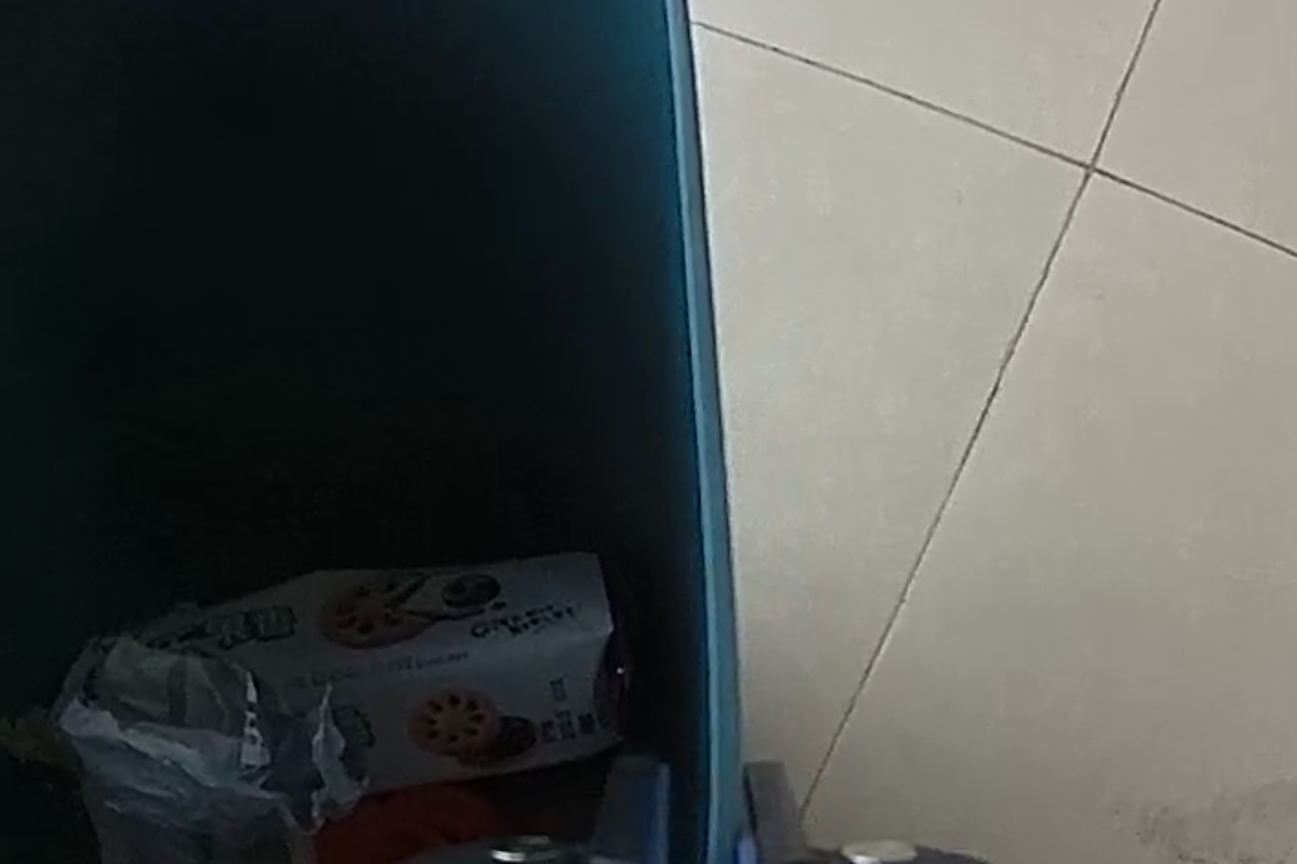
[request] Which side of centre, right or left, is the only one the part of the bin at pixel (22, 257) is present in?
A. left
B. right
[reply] A
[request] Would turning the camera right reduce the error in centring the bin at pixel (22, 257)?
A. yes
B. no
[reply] B
